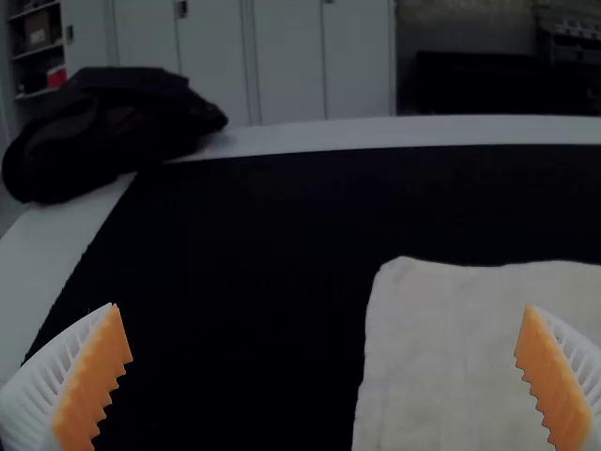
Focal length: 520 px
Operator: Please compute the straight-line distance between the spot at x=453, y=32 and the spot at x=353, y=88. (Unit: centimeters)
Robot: ~98.4 centimetres.
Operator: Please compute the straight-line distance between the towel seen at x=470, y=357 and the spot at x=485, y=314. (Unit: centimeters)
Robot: ~6.2 centimetres.
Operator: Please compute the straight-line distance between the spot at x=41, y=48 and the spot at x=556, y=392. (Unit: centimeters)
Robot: ~406.7 centimetres.
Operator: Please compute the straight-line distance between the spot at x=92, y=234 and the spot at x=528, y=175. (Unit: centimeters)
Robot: ~65.3 centimetres.
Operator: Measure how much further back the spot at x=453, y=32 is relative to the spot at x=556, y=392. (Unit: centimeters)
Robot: ~349.7 centimetres.
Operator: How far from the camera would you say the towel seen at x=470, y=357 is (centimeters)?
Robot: ~39.0 centimetres.
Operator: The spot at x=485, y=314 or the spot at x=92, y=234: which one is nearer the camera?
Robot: The spot at x=485, y=314.
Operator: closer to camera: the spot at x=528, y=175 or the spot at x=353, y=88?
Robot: The spot at x=528, y=175.
